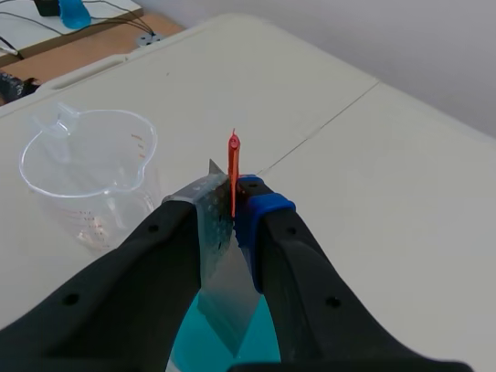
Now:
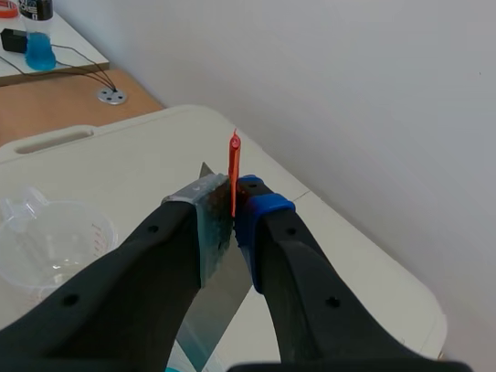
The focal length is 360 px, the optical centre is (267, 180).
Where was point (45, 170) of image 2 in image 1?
[83, 101]
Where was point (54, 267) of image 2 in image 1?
[105, 192]
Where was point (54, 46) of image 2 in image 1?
[85, 2]
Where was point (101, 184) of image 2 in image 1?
[143, 106]
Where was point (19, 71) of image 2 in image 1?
[59, 33]
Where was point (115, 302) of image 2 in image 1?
on the gripper
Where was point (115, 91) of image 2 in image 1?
[153, 35]
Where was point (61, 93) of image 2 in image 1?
[101, 47]
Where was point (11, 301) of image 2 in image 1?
[67, 228]
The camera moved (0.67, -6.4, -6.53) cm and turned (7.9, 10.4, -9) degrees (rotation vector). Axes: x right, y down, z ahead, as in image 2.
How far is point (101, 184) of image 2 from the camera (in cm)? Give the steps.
Match in image 1: (143, 106)
Lens distortion: small
With the camera's turn undone = (143, 106) rotated by (-7.9, -10.4, 9) degrees = (79, 128)
Shift in y = 128 - 184 = -56 px
Pixels from centre = 128 - 180 = -52 px
Depth = (focal length * move down - pixels from centre * move ahead) / shift = (360 * (-6.4) - (-52) * (-6.53)) / (-56) = (-2304 - 339.56) / (-56) = -2643.56 / (-56) = 47.2 cm
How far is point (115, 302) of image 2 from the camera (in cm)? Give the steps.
Match in image 1: it moves with the camera, so can't triangulate
Depth ≈ 6.7 cm
